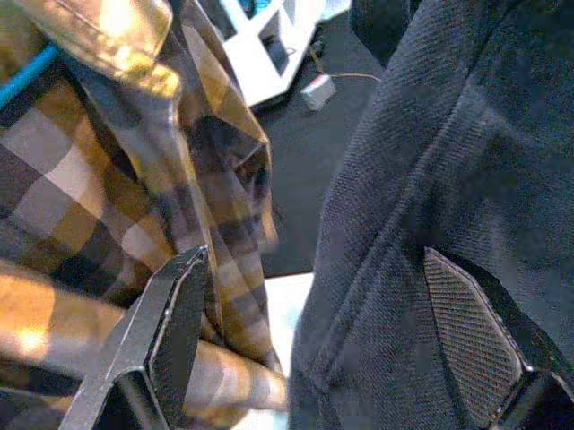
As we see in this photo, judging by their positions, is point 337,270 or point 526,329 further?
point 337,270

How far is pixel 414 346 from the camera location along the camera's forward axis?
105mm

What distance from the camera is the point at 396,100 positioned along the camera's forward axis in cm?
9.6

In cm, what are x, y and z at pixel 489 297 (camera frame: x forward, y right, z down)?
(8.1, 4.5, 1.9)

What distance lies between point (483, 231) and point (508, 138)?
0.028m

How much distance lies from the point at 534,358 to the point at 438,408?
0.046m

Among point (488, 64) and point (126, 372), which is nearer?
point (126, 372)

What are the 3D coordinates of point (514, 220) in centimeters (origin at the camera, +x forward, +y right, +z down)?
(10.8, 6.7, 0.3)

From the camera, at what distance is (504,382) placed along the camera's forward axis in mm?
71

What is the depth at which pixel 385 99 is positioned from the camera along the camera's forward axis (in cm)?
9.6

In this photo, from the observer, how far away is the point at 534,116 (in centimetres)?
9.7

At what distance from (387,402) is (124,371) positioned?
0.078m

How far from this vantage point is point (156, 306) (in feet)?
0.265

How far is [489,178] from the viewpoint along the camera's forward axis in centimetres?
10.2

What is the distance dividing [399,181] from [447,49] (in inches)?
1.40

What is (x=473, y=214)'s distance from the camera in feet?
0.350

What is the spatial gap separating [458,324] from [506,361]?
0.019 meters

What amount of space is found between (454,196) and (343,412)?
0.075 m

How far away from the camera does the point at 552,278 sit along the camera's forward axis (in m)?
0.109

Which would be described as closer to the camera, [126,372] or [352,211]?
[126,372]

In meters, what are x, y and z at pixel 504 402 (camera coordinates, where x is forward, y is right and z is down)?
(0.071, 0.042, 0.038)
